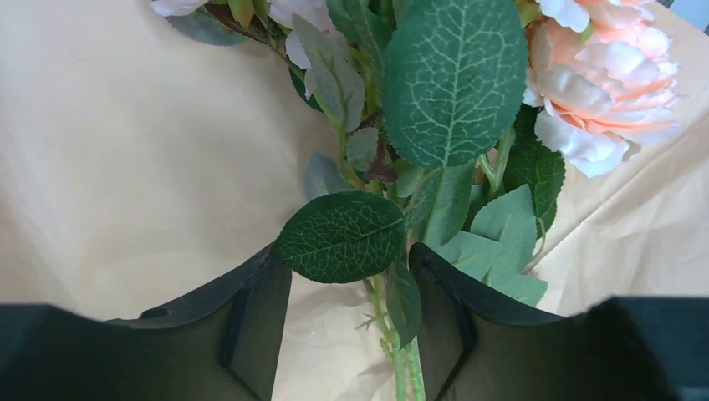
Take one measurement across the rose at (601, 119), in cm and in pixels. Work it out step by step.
Physical span ≈ 5.1 cm
Endpoints: (600, 174), (604, 28)
Apparent span = √((604 − 600)² + (174 − 28)²) = 146 px
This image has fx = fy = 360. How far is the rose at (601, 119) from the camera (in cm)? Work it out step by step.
Distance = focal length × physical span ÷ apparent span = 360 × 5.1 ÷ 146 = 12.6 cm
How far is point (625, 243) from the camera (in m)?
0.182
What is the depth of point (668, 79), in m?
0.123
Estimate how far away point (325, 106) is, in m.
0.117
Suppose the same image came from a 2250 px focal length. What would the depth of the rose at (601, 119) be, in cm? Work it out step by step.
Distance = focal length × physical span ÷ apparent span = 2250 × 5.1 ÷ 146 = 78.6 cm
